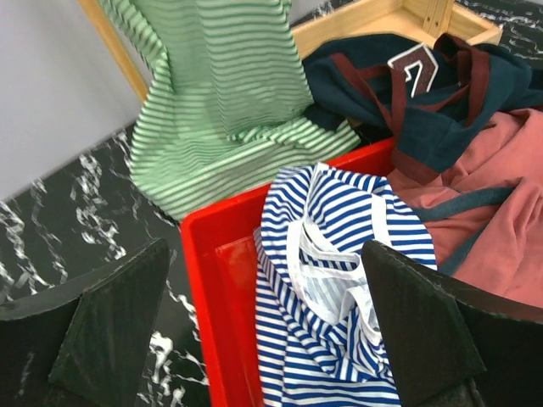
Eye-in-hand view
Input: Given the red tray @ (199, 263) and the blue-striped shirt @ (339, 254), which one is farther from the end-effector's fingertips?
Output: The red tray.
Input: Which lateral direction decreases the gripper's distance from the navy shirt @ (365, 85)?
Output: Right.
Input: relative to the navy shirt @ (365, 85), is the red tray @ (199, 263) down or up in the photo
Output: Down.
Input: If the gripper moves 64 cm straight forward, do its fingertips undershoot the position level with the navy shirt @ (365, 85)?
Output: No.
